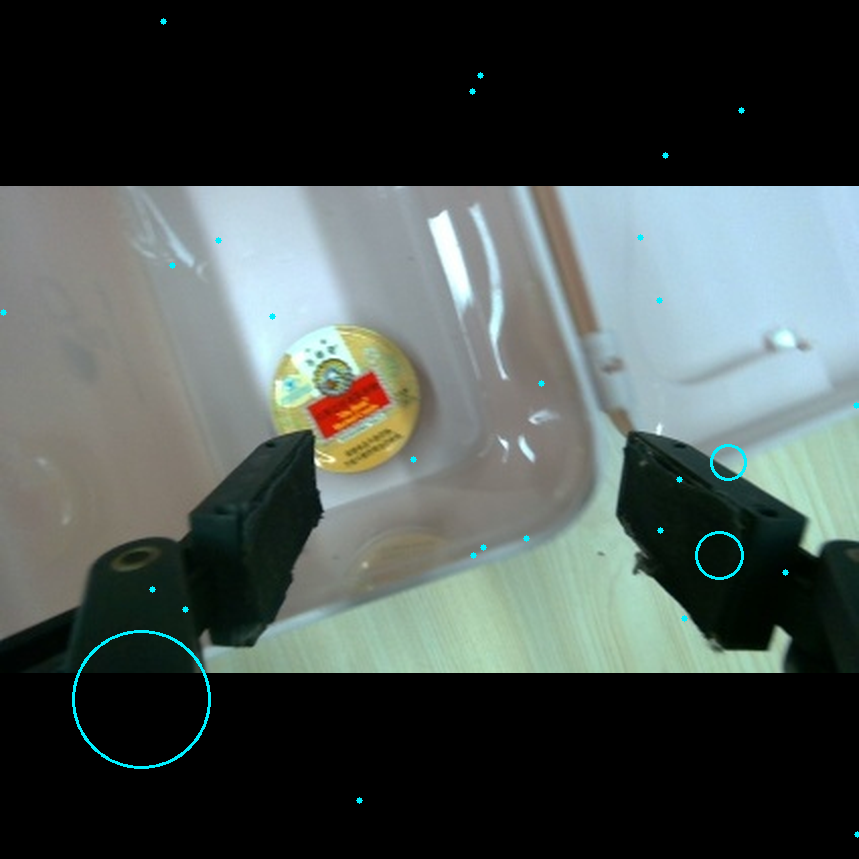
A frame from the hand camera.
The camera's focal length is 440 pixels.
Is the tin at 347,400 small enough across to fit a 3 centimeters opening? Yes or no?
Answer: No.
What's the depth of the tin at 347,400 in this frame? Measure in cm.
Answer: Around 20.8 centimeters.
